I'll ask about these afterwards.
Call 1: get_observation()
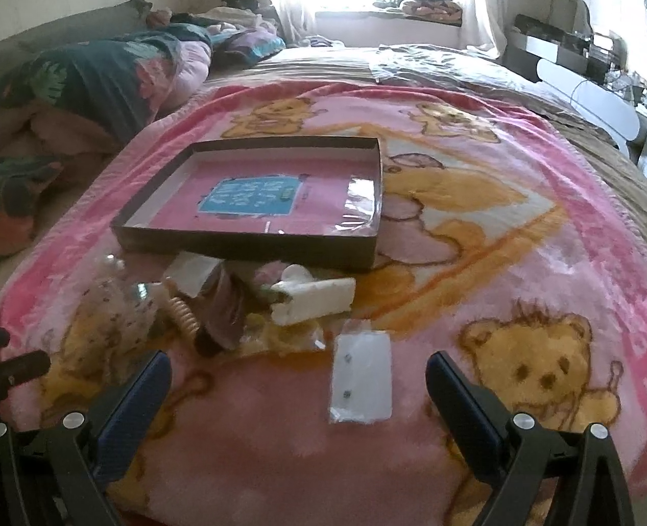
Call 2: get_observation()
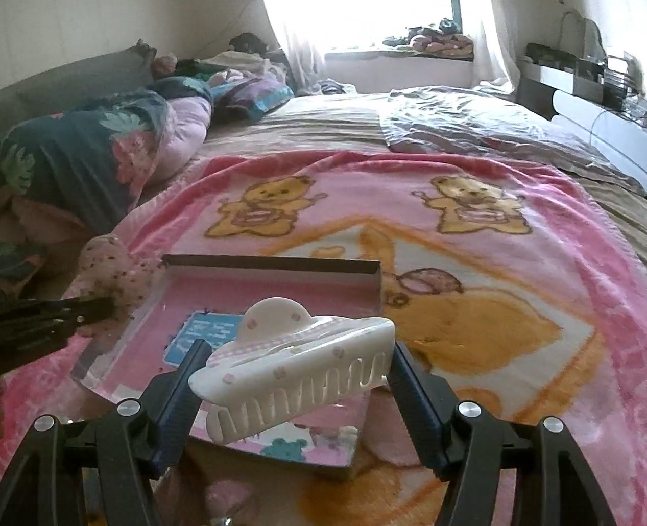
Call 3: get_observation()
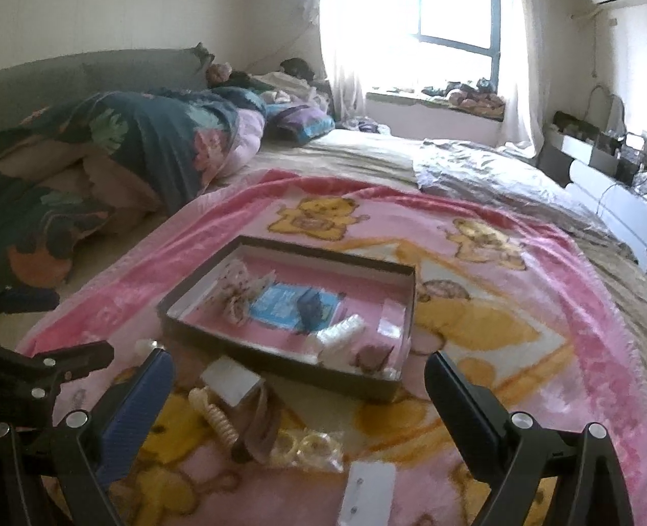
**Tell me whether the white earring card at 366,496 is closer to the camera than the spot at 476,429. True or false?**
False

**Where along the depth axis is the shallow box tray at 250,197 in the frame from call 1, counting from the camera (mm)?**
380

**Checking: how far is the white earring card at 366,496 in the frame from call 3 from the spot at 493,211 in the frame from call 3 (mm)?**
746

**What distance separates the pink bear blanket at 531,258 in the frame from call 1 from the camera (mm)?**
292

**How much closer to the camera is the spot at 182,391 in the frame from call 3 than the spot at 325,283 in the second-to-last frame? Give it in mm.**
79

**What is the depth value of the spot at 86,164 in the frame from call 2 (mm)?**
435

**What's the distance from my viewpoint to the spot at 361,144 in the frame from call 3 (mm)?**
1440

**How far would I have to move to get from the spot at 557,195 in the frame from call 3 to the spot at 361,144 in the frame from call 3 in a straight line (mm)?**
942

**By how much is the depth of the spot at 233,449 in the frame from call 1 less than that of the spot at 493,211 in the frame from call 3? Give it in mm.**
558

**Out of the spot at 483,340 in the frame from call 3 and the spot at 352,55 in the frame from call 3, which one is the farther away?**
spot at 352,55 in the frame from call 3

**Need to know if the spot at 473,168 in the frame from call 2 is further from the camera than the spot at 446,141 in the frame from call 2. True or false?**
False

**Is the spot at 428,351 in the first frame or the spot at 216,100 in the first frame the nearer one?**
spot at 428,351 in the first frame

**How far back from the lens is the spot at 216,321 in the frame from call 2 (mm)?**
342

